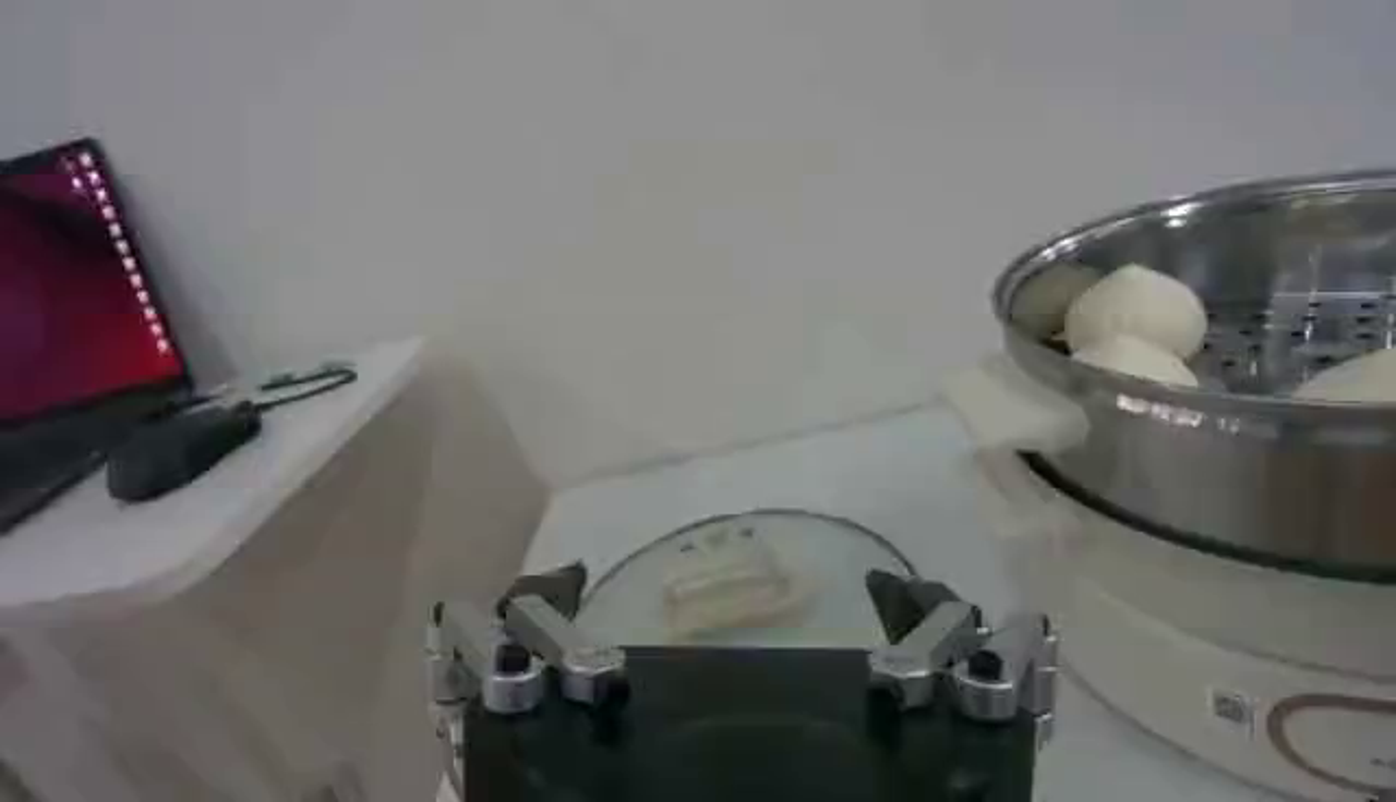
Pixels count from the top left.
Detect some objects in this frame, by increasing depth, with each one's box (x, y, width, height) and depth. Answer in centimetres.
1. white electric cooker: [942, 170, 454, 632]; 28.1 cm
2. white steamed bun: [1293, 349, 103, 54]; 30.1 cm
3. white electric cooker: [524, 408, 872, 394]; 33.9 cm
4. white steamed bun: [1073, 333, 125, 55]; 37.0 cm
5. white steamed bun: [1067, 264, 139, 96]; 42.3 cm
6. silver metal steamer: [992, 172, 404, 410]; 45.2 cm
7. black computer mouse: [107, 403, 155, 98]; 51.2 cm
8. clear glass lid: [576, 510, 340, 137]; 51.6 cm
9. black laptop: [0, 139, 190, 393]; 73.5 cm

